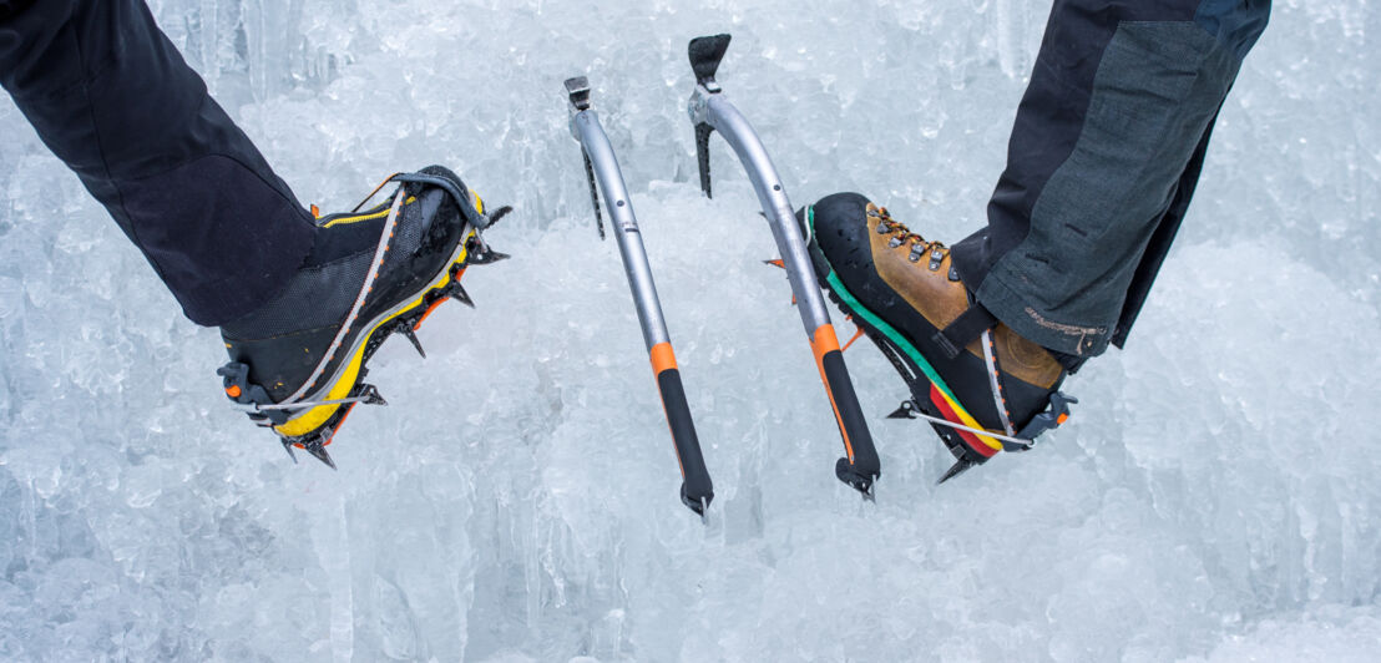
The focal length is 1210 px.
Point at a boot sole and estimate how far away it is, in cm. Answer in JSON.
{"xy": [911, 360], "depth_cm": 124.5}
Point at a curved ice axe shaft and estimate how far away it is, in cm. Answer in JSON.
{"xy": [792, 251], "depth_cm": 122.6}
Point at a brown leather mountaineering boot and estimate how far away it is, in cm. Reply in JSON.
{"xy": [935, 332], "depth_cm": 120.8}
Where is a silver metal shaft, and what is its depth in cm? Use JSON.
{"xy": [770, 206], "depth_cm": 124.1}
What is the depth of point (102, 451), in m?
1.391
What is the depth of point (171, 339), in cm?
144.8
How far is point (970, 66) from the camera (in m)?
1.634
